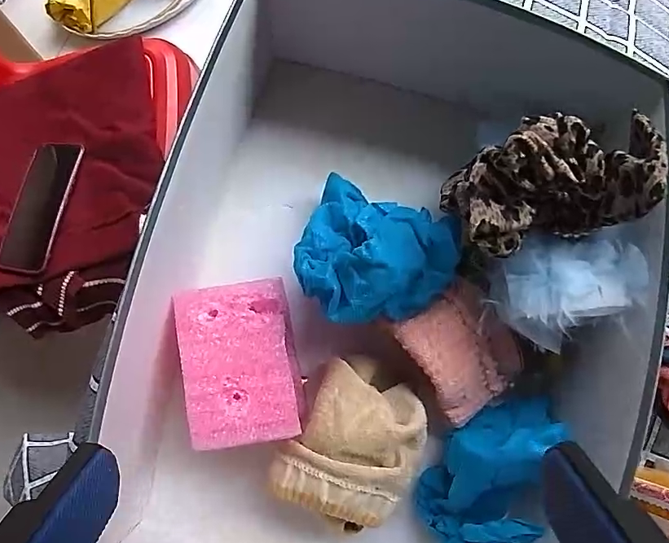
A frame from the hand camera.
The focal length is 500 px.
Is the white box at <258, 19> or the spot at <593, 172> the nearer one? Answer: The spot at <593, 172>.
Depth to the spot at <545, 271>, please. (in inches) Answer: Estimated at 8 in.
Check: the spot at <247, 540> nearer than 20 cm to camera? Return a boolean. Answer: false
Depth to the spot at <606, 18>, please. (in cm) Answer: I'd say 31 cm.
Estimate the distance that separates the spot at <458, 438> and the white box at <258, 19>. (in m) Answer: Roughly 0.22 m in a straight line.
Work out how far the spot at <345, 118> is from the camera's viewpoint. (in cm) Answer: Its depth is about 28 cm.
